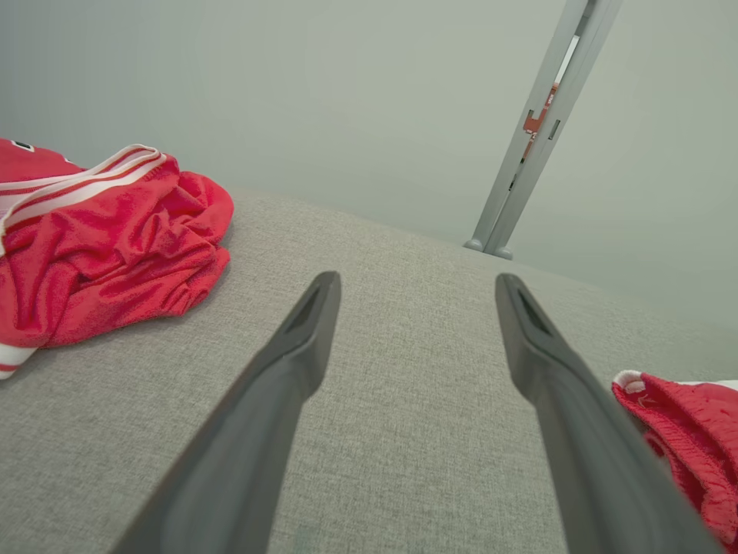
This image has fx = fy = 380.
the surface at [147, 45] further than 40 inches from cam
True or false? False
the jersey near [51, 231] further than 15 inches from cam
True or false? False
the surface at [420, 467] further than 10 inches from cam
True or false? False
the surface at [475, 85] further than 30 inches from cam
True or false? False
